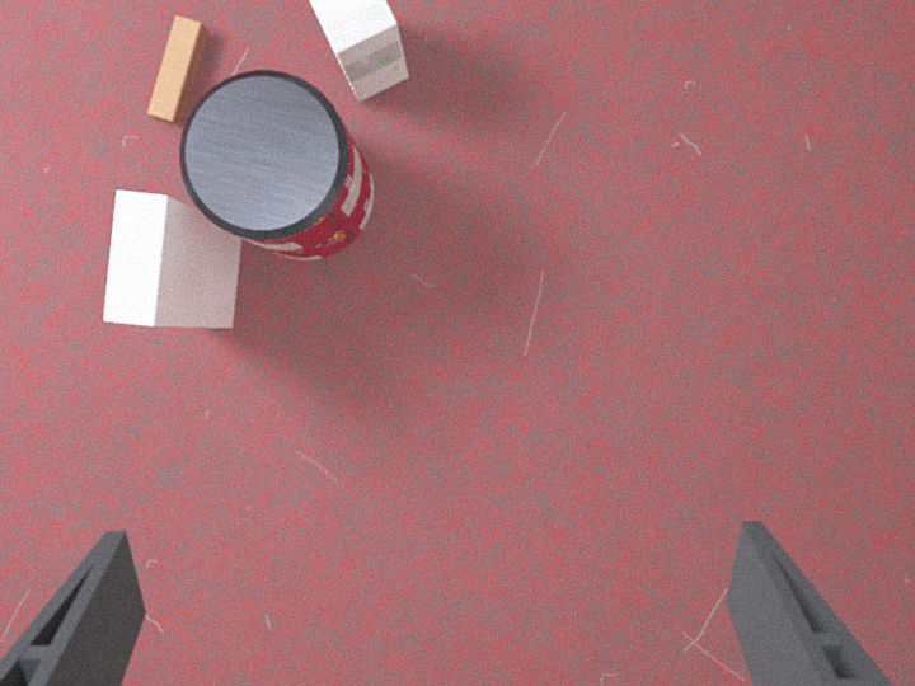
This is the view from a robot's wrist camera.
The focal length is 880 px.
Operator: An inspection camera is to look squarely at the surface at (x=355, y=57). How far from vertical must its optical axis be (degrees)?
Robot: Around 90 degrees.
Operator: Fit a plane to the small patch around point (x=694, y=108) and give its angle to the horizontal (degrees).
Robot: Around 0 degrees.
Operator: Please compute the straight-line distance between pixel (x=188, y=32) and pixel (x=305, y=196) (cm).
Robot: Around 16.2 centimeters.
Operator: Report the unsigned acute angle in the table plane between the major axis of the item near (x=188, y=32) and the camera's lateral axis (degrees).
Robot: Around 74 degrees.
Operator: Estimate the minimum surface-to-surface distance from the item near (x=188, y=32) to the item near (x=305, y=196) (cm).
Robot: Around 4.2 centimeters.
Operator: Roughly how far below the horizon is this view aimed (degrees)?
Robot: Around 89 degrees.
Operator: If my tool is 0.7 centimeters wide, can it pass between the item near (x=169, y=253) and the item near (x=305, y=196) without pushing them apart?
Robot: No.
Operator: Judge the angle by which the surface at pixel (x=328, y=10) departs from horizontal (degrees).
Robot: Around 0 degrees.
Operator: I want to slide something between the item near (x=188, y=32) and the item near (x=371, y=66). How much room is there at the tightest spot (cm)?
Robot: Around 6.7 centimeters.
